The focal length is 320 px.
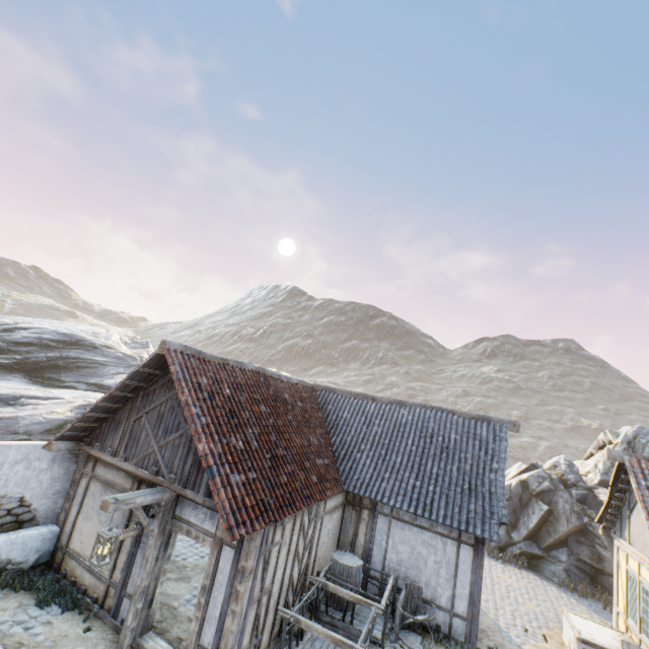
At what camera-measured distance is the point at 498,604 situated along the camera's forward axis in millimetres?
11156

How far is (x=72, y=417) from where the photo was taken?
12031 millimetres

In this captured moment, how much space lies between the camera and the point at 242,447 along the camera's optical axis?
23.5 feet

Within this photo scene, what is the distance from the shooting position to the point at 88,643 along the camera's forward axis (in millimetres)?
6371

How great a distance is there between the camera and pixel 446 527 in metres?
9.49

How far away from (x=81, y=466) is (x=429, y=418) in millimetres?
10672

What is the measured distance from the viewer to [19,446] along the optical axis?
7949mm

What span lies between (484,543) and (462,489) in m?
1.42

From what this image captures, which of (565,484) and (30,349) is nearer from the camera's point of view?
(565,484)

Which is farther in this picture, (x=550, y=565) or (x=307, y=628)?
(x=550, y=565)

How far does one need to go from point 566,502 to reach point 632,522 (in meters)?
6.51

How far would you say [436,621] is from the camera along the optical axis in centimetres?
897

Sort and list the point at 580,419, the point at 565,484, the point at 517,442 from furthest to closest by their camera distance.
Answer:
the point at 580,419 > the point at 517,442 > the point at 565,484

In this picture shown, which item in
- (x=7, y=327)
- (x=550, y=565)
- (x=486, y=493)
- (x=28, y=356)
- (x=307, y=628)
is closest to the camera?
(x=307, y=628)

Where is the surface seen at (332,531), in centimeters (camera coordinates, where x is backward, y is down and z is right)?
(-989, 632, 23)

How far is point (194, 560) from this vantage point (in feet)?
32.6

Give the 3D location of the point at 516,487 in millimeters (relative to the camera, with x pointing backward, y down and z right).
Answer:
(-17297, 8675, 10243)

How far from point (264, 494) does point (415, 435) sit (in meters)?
6.26

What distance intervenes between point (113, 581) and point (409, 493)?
761 centimetres

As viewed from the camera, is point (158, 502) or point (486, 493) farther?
point (486, 493)

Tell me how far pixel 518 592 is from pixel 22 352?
26721 millimetres

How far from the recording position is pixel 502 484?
367 inches

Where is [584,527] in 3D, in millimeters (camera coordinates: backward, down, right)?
(-15117, 9472, 12117)
